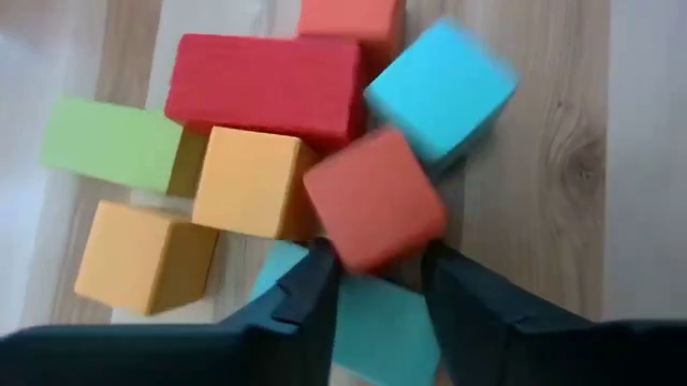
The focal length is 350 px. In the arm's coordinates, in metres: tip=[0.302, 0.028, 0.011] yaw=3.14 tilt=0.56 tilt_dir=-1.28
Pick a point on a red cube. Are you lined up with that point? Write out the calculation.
Red cube: at (376, 201)
Where the gripper would land: (378, 256)
Offset right in the image ≈ 0.002 m
Offset up in the image ≈ 0.013 m
Image right, in the arm's axes = (cos(yaw), sin(yaw)) = (cos(3.14), sin(3.14)) = (-1.000, 0.002)
Image up, in the arm's axes = (-sin(yaw), cos(yaw)) = (-0.002, -1.000)
Move = offset right × image right + offset up × image up = 0.002 × (-1.000, 0.002) + 0.013 × (-0.002, -1.000) = (-0.002, -0.013) m
New position = tip + move = (0.302, 0.028) + (-0.002, -0.013) = (0.300, 0.015) m
Distance to move = √((-0.002)² + (-0.013)²) = 0.013 m
Lined up (within 0.02 m)? 0.013 < 0.02, so yes
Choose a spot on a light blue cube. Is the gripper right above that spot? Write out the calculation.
Light blue cube: at (442, 91)
Where the gripper would land: (378, 256)
Offset right in the image ≈ 0.020 m
Offset up in the image ≈ 0.041 m
Image right, in the arm's axes = (cos(yaw), sin(yaw)) = (cos(3.14), sin(3.14)) = (-1.000, 0.002)
Image up, in the arm's axes = (-sin(yaw), cos(yaw)) = (-0.002, -1.000)
Move = offset right × image right + offset up × image up = 0.020 × (-1.000, 0.002) + 0.041 × (-0.002, -1.000) = (-0.020, -0.041) m
New position = tip + move = (0.302, 0.028) + (-0.020, -0.041) = (0.282, -0.013) m
Distance to move = √((-0.020)² + (-0.041)²) = 0.046 m
Lined up (within 0.02 m)? 0.046 ≥ 0.02, so no
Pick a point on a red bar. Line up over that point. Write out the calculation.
Red bar: at (268, 85)
Where the gripper would land: (378, 256)
Offset right in the image ≈ -0.027 m
Offset up in the image ≈ 0.046 m
Image right, in the arm's axes = (cos(yaw), sin(yaw)) = (cos(3.14), sin(3.14)) = (-1.000, 0.002)
Image up, in the arm's axes = (-sin(yaw), cos(yaw)) = (-0.002, -1.000)
Move = offset right × image right + offset up × image up = -0.027 × (-1.000, 0.002) + 0.046 × (-0.002, -1.000) = (0.027, -0.046) m
New position = tip + move = (0.302, 0.028) + (0.027, -0.046) = (0.329, -0.018) m
Distance to move = √(0.027² + (-0.046)²) = 0.053 m
Lined up to begin with (within 0.02 m)? 0.053 ≥ 0.02, so no
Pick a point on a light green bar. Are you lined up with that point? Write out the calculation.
Light green bar: at (110, 144)
Where the gripper would land: (378, 256)
Offset right in the image ≈ -0.086 m
Offset up in the image ≈ 0.036 m
Image right, in the arm's axes = (cos(yaw), sin(yaw)) = (cos(3.14), sin(3.14)) = (-1.000, 0.002)
Image up, in the arm's axes = (-sin(yaw), cos(yaw)) = (-0.002, -1.000)
Move = offset right × image right + offset up × image up = -0.086 × (-1.000, 0.002) + 0.036 × (-0.002, -1.000) = (0.086, -0.036) m
New position = tip + move = (0.302, 0.028) + (0.086, -0.036) = (0.388, -0.008) m
Distance to move = √(0.086² + (-0.036)²) = 0.093 m
Lined up (within 0.02 m)? 0.093 ≥ 0.02, so no
